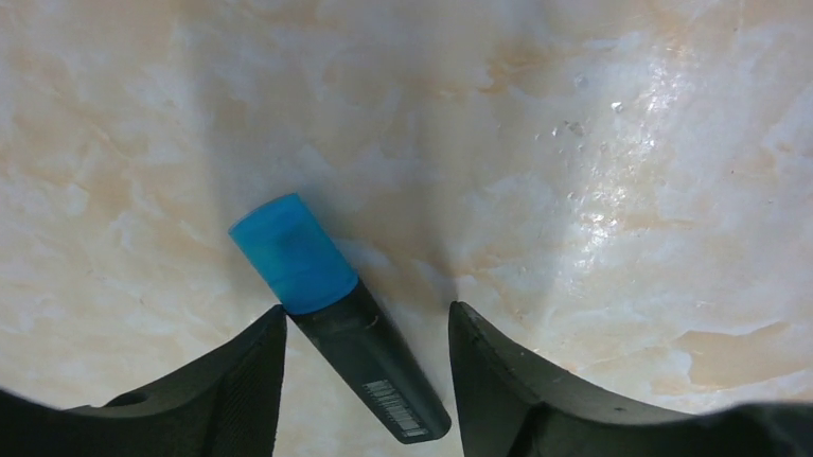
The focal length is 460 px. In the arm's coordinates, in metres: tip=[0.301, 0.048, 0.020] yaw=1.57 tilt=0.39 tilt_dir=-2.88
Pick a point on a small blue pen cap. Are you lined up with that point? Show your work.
Small blue pen cap: pixel (283, 243)
Spot straight below the gripper: (371, 313)
Gap right in the picture ≈ -0.024 m
Gap up in the picture ≈ 0.029 m
Picture right, in the arm's axes = (cos(yaw), sin(yaw)) = (cos(1.57), sin(1.57)) = (0.001, 1.000)
Picture up, in the arm's axes = (-sin(yaw), cos(yaw)) = (-1.000, 0.001)
Move = gap right × picture right + gap up × picture up = -0.024 × (0.001, 1.000) + 0.029 × (-1.000, 0.001) = (-0.029, -0.024) m
New position = tip + move = (0.301, 0.048) + (-0.029, -0.024) = (0.272, 0.024) m
Length of the move = √((-0.029)² + (-0.024)²) = 0.038 m
Lined up (within 0.02 m)? 0.038 ≥ 0.02, so no
